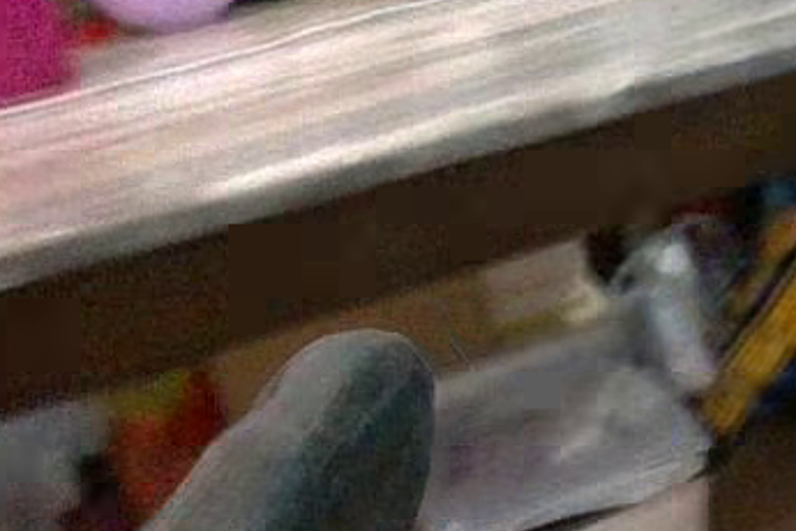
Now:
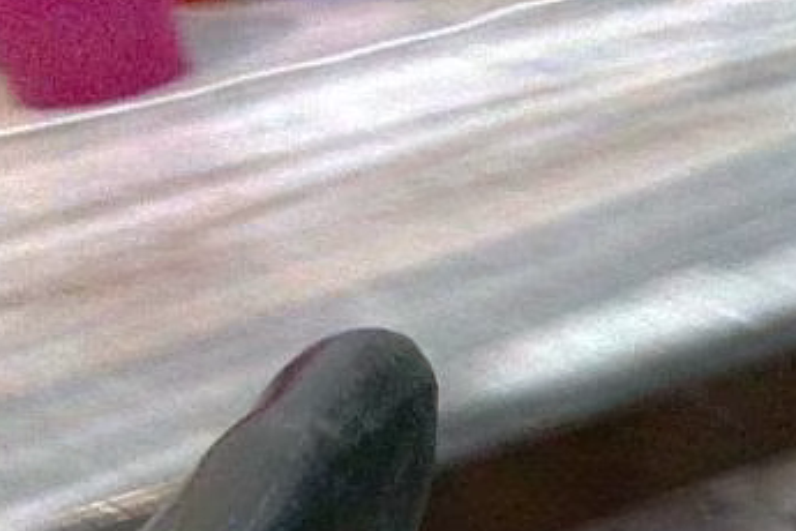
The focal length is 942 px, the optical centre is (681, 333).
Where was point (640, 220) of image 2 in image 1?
[340, 125]
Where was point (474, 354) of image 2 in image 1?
[223, 186]
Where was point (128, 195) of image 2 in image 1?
[38, 147]
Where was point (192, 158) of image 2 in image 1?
[81, 126]
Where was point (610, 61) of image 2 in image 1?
[366, 52]
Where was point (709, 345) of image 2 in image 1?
[348, 170]
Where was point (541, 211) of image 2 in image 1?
[285, 127]
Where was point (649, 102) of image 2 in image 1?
[378, 72]
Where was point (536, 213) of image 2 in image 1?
[282, 129]
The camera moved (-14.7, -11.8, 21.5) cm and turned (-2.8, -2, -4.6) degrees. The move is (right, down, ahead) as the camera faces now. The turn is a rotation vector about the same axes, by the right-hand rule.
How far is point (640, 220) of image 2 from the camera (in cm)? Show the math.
Match in image 1: (340, 125)
Lens distortion: small
Without the rotation = (340, 125) rotated by (2.8, 2, 4.6) degrees = (392, 53)
Parallax in x = 392 - 640 = -248 px
Pixels from centre = 392 - 681 = -289 px
Depth = (focal length × move right - pixels from centre × move ahead) / parallax = (942 × (-14.7) - (-289) × 21.5) / (-248) = (-13847.4 - (-6213.5)) / (-248) = -7633.9 / (-248) = 30.8 cm
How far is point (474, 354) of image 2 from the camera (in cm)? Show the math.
Match in image 1: (223, 186)
Lens distortion: small
Without the rotation = (223, 186) rotated by (2.8, 2, 4.6) degrees = (274, 106)
Parallax in y = 106 - 354 = -248 px
Pixels from centre = 106 - 333 = -227 px
Depth = (focal length × move down - pixels from centre × move ahead) / parallax = (942 × (-11.8) - (-227) × 21.5) / (-248) = (-11115.6 - (-4880.5)) / (-248) = -6235.1 / (-248) = 25.1 cm
